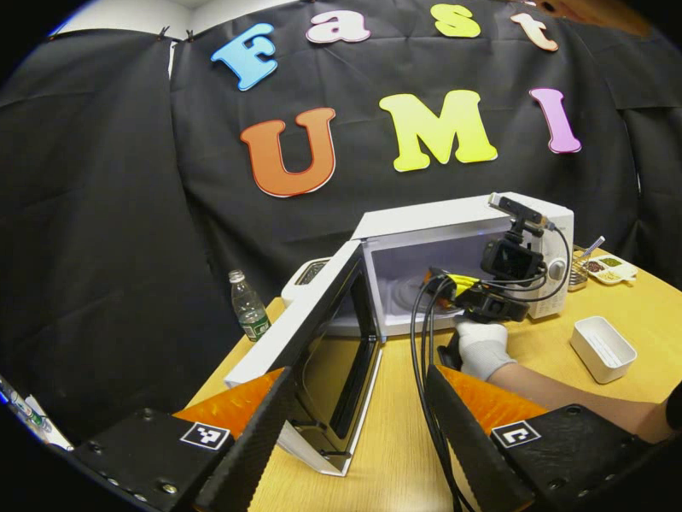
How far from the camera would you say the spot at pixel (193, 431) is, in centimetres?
7cm.
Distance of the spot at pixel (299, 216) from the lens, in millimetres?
819mm.
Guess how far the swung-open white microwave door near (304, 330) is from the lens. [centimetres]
21cm.
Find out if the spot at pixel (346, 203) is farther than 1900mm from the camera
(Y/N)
N.
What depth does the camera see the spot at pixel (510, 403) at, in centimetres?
9cm.
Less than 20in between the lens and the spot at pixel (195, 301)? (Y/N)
N.
